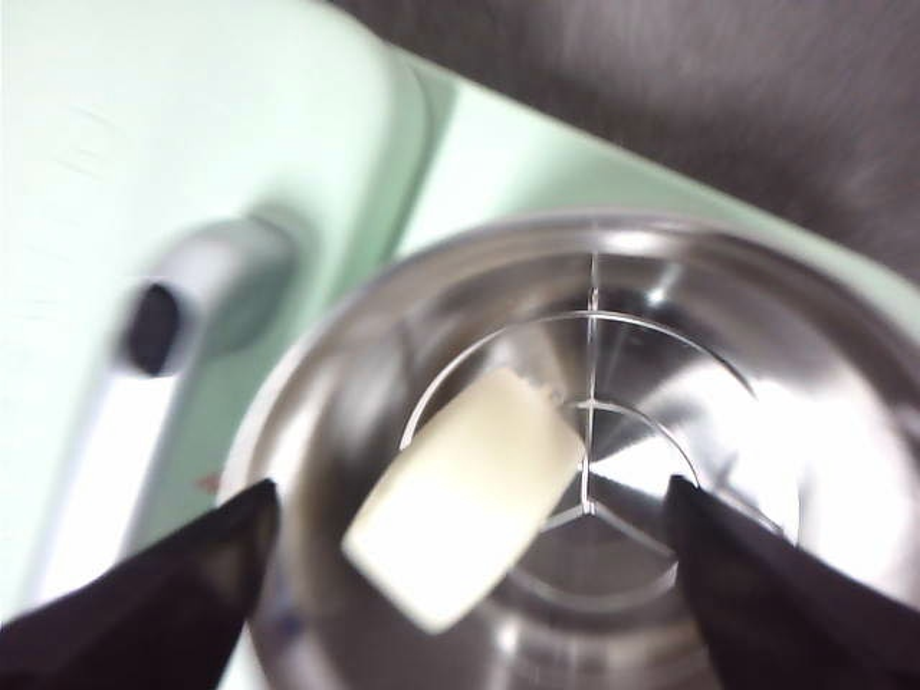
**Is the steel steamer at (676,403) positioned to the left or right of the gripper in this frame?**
right

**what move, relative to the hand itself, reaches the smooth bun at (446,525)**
left: 0.7 centimeters, down: 1.9 centimeters and forward: 1.8 centimeters

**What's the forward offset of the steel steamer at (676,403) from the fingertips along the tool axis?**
approx. 4.3 centimeters

